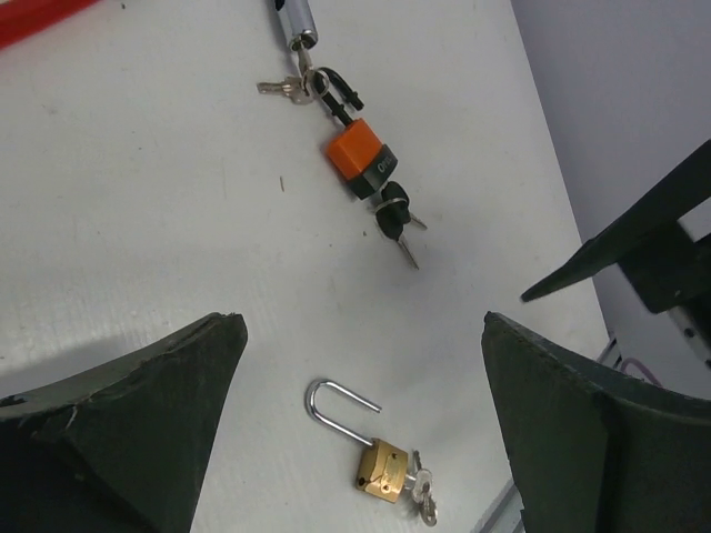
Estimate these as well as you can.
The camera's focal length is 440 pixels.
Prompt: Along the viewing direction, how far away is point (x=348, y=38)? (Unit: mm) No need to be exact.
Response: 337 millimetres, roughly.

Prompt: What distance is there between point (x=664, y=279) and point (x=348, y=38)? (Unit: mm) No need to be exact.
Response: The distance is about 277 millimetres.

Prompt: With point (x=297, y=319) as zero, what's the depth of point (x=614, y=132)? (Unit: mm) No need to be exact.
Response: Point (x=614, y=132) is 410 millimetres farther back.

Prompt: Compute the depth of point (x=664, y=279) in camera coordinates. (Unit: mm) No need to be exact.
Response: It's roughly 253 millimetres from the lens.

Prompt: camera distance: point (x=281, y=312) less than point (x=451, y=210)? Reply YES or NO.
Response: YES.

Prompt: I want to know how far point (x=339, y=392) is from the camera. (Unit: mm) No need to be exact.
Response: Its depth is about 255 millimetres.

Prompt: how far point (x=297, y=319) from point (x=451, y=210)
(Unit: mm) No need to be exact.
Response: Looks like 211 millimetres.

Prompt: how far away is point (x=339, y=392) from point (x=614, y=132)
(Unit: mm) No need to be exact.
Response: I get 632 millimetres.

